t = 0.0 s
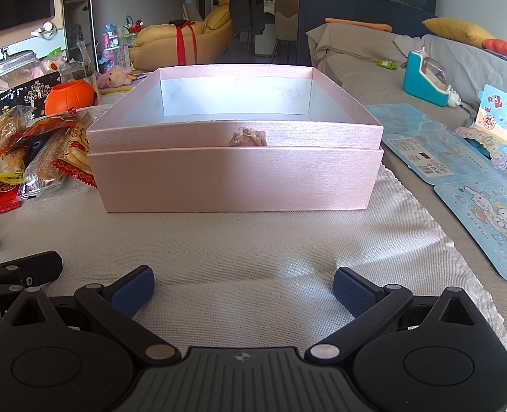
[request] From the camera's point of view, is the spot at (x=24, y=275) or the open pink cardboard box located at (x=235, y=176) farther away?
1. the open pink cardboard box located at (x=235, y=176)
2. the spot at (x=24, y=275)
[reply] 1.
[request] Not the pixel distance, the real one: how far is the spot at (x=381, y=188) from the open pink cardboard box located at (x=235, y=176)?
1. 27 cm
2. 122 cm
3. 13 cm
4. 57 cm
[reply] 3.
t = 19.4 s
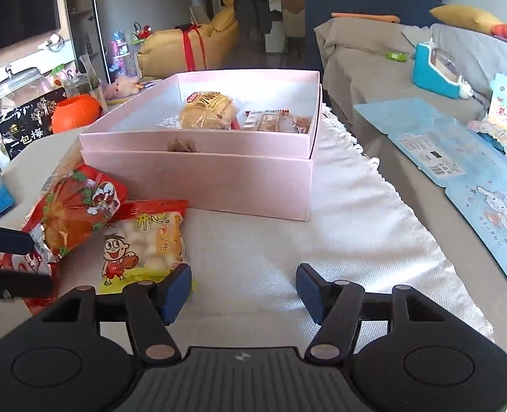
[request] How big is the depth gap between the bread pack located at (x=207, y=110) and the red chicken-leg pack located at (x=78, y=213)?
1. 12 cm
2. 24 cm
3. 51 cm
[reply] 1.
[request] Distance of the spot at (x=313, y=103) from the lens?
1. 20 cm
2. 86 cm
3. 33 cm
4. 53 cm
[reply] 3.
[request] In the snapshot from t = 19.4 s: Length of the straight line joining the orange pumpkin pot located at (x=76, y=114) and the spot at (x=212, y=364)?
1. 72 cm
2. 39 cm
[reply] 1.
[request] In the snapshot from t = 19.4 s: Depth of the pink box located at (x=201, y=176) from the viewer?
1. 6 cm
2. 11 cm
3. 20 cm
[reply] 3.
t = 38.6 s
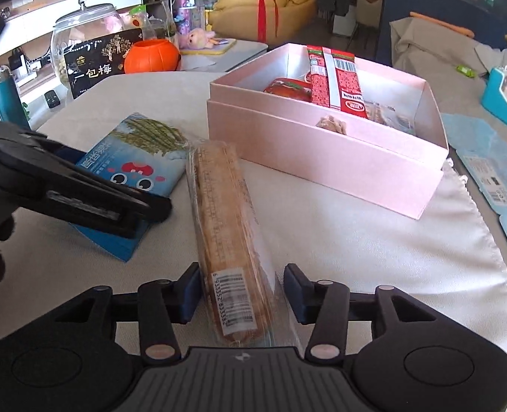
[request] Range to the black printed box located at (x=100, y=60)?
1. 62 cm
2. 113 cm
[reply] 1.
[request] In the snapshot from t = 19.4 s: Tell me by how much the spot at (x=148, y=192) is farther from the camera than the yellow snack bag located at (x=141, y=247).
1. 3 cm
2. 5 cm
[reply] 2.
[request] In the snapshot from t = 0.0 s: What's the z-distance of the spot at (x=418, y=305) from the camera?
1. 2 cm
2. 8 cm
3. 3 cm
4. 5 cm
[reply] 2.
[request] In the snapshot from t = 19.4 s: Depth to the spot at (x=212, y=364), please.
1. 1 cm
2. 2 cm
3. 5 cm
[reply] 3.
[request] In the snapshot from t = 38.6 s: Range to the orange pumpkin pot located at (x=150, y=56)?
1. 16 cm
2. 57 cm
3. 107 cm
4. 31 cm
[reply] 2.
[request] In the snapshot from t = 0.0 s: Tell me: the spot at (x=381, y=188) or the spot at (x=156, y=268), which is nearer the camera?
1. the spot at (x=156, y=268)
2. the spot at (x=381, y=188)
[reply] 1.
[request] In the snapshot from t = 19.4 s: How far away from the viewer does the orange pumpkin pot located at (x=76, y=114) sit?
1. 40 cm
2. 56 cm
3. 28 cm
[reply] 2.
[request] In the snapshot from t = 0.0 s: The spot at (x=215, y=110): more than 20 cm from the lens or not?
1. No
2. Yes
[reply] 2.
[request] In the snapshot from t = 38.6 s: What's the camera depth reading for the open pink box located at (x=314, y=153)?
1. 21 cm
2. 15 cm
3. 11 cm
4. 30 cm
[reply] 1.
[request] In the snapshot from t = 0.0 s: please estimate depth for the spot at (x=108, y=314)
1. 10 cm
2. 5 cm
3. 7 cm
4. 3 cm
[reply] 3.
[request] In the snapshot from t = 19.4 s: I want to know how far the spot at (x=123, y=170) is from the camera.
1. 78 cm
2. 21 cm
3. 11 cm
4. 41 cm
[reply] 2.
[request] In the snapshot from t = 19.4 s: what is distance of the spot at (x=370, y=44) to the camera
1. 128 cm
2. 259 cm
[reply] 1.
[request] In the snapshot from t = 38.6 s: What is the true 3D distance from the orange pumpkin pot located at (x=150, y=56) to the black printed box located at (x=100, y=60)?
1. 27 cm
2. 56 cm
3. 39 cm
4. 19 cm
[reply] 4.
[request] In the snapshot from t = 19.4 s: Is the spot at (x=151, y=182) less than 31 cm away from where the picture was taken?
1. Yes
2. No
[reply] 1.
